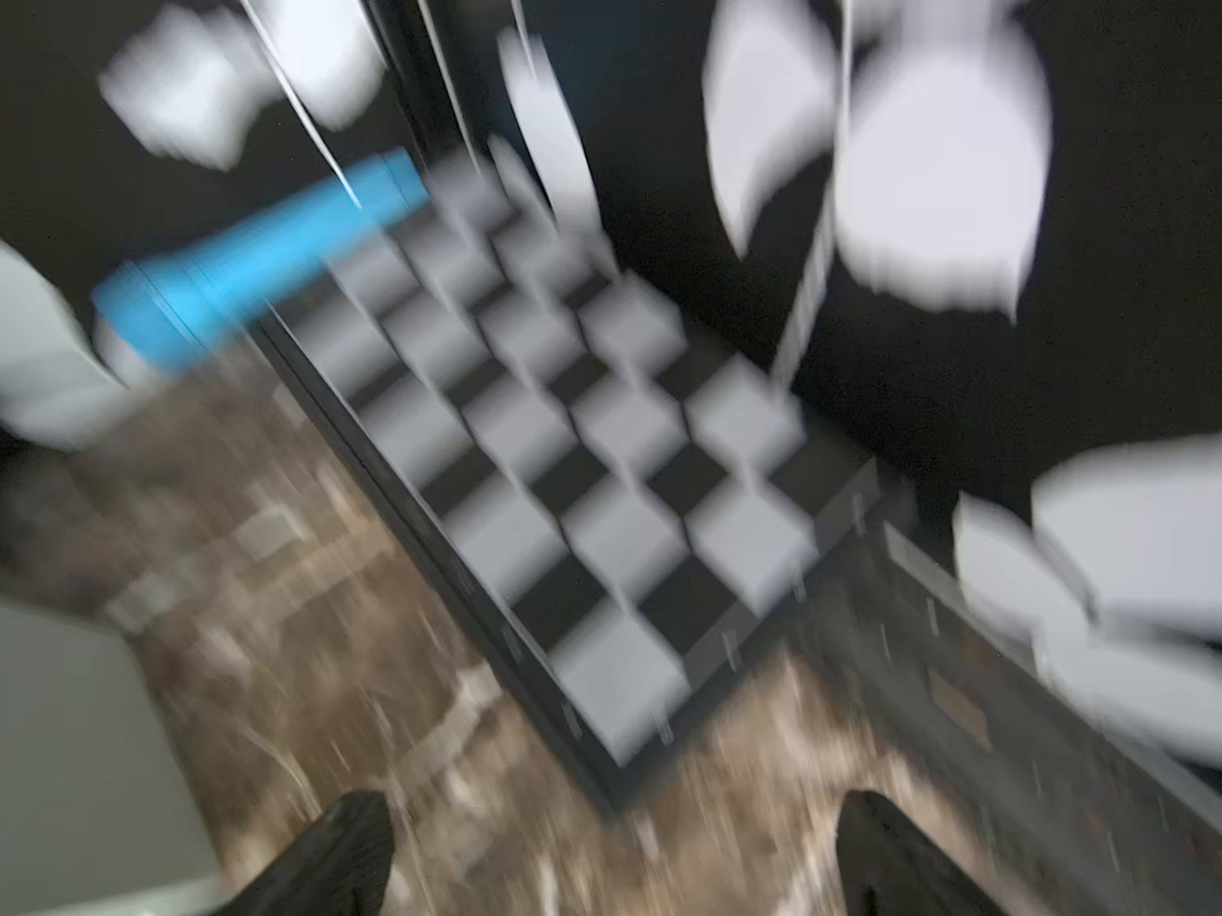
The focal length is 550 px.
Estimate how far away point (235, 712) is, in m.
0.28
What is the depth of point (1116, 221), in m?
0.15
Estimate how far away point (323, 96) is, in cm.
37.5
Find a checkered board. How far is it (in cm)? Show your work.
Pixel: (625, 499)
Edges: (436, 565), (680, 313)
Size in the image = √((680 − 436)² + (565 − 313)²) = 351 px
True size ≈ 17.9 cm
Depth = focal length × true size ÷ size in the image = 550 × 17.9 ÷ 351 = 28.0 cm
